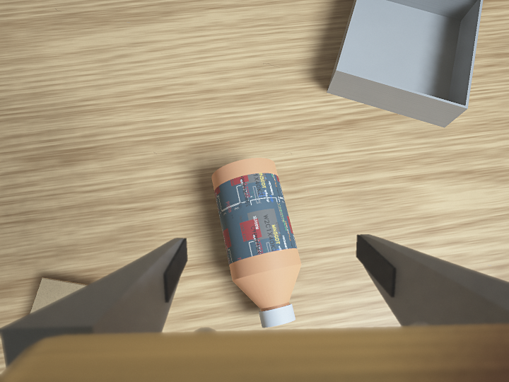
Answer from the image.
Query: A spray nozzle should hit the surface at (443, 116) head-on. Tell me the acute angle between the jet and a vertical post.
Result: 90°
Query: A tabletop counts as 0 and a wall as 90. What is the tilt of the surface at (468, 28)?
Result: 90°
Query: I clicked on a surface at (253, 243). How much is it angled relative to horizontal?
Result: 15°
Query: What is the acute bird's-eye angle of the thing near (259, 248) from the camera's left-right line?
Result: 77°
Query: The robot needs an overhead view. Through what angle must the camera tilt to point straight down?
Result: 17°
